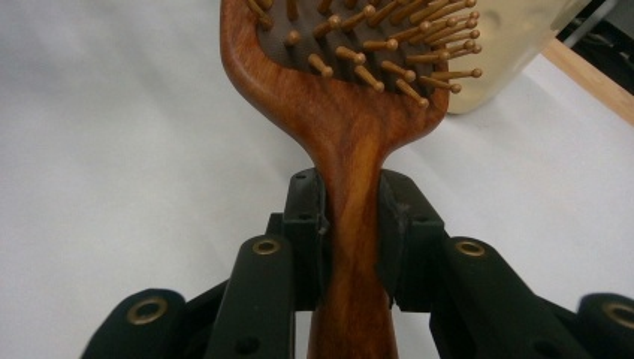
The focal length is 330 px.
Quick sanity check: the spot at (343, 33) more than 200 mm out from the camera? No
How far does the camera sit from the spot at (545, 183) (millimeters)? Maybe 255 mm.
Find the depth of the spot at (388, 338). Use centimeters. Roughly 8.2 cm from the viewpoint.
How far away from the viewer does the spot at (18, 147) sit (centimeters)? Close to 18.4 cm.
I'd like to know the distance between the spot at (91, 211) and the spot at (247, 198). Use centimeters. They're about 8.4 cm apart.
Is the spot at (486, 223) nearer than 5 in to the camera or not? No
